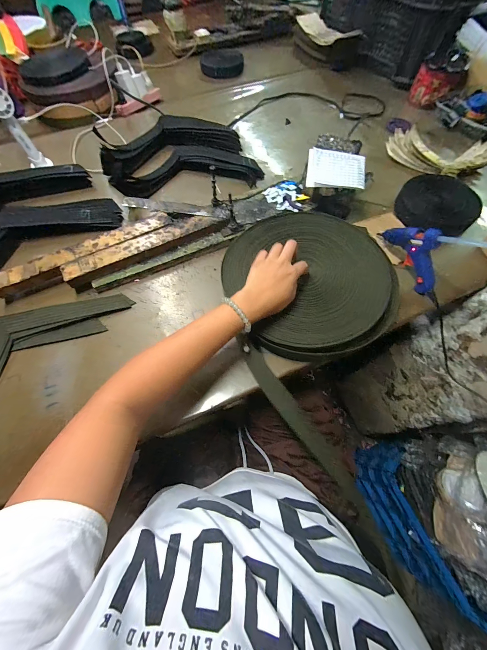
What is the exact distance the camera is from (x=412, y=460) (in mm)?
662

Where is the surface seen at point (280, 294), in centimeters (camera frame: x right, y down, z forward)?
(5.4, -4.4, 36.6)

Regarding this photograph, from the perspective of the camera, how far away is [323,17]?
2.929ft

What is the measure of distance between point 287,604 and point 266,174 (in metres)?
0.71

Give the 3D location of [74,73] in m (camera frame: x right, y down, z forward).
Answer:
(-0.480, -0.711, 0.719)

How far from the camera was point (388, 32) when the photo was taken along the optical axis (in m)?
0.74

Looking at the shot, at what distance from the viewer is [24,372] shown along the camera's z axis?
40.6 cm

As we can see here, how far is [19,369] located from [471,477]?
0.88 meters

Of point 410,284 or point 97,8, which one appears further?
point 97,8

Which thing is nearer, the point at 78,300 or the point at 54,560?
the point at 54,560

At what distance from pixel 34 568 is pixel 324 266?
0.47 metres

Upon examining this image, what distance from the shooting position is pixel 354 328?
393mm

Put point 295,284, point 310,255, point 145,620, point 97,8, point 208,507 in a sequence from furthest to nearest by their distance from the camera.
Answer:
point 97,8 > point 310,255 > point 295,284 > point 208,507 > point 145,620

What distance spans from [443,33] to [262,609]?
4.038 ft

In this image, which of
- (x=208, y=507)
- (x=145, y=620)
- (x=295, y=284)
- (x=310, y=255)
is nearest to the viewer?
(x=145, y=620)

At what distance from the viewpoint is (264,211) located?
21.04 inches

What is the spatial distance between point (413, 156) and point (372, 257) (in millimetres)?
387

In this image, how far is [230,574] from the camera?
7.25 inches

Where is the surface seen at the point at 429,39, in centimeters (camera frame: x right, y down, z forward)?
(51.3, -78.9, 70.1)

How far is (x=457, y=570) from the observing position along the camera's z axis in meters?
0.57

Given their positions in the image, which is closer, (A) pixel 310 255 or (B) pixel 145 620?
(B) pixel 145 620

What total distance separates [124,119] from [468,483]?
4.132 feet

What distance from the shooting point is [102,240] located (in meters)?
0.46
